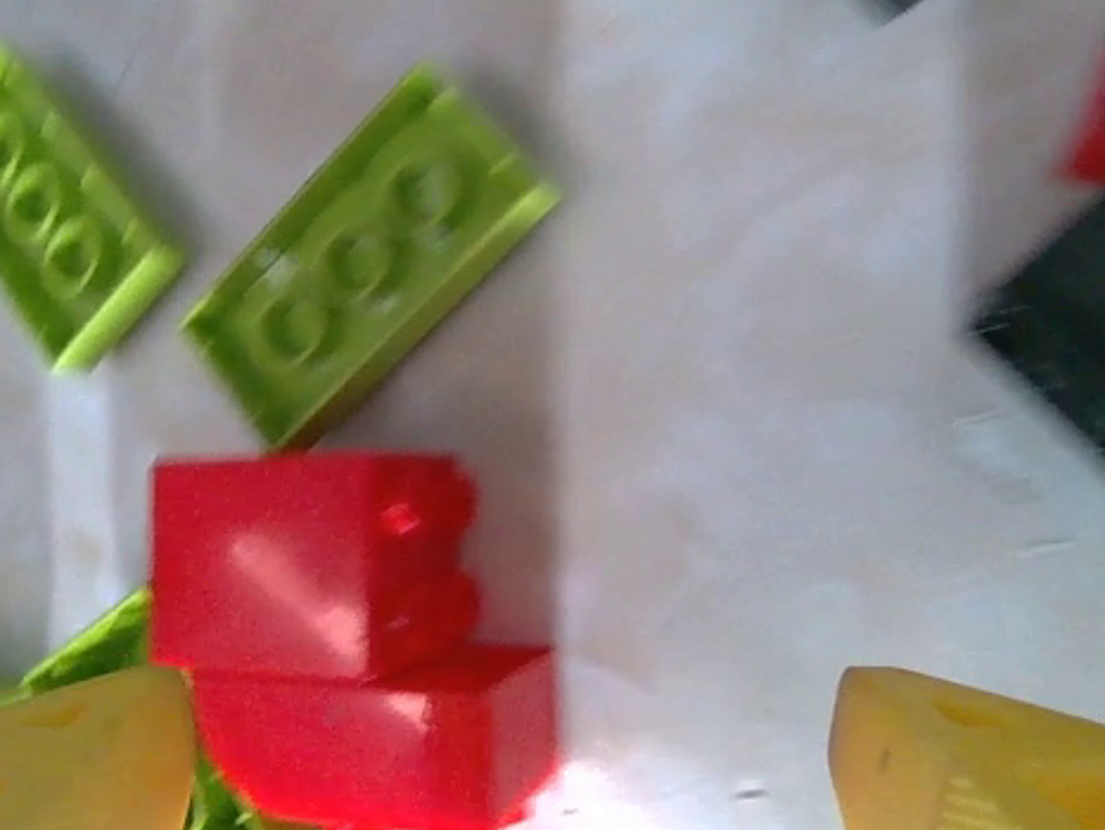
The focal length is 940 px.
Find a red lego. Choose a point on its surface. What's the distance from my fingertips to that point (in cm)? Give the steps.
Where the fingertips would meet: at (514, 715), depth ≈ 9.3 cm
Red lego: at (437, 750), depth ≈ 12.2 cm
Ahead = object depth − fingertip depth = 12.2 − 9.3 = 2.9 cm
Right of the fingertips ≈ -1.0 cm
Down from the fingertips ≈ 1.6 cm
Straight-line distance = √(ahead² + right² + down²) = √(2.9² + (-1.0)² + 1.6²) = 3.5 cm
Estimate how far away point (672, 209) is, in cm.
15.0
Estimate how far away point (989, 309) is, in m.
0.107
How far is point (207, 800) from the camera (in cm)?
14.6
